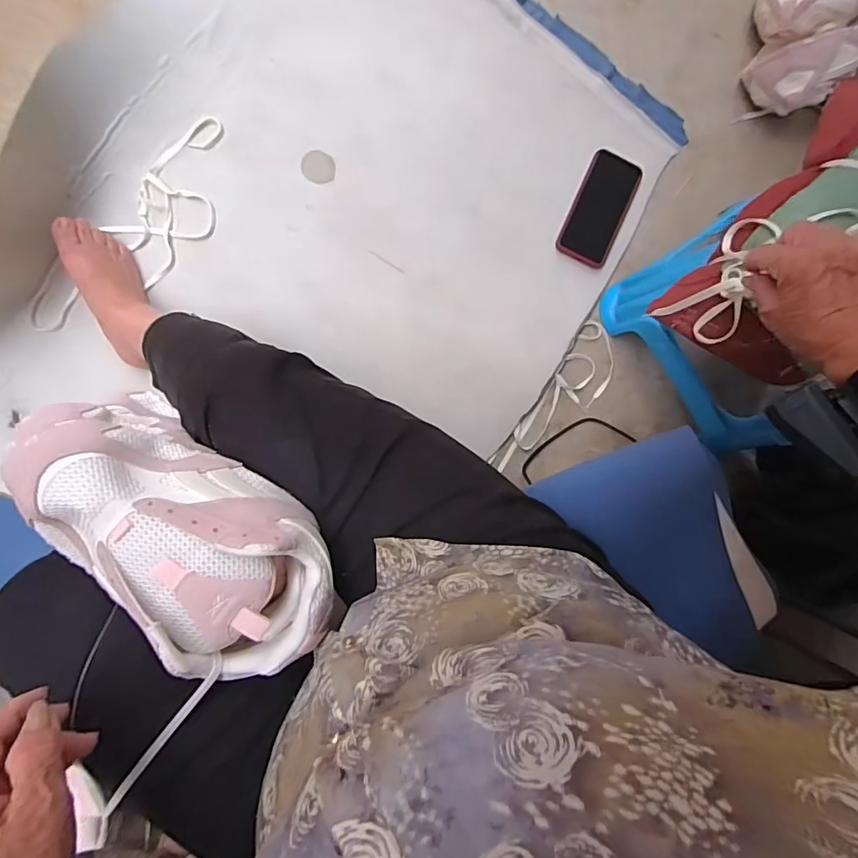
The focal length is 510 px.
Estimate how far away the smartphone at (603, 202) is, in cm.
76.1
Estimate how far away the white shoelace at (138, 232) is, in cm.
69.9
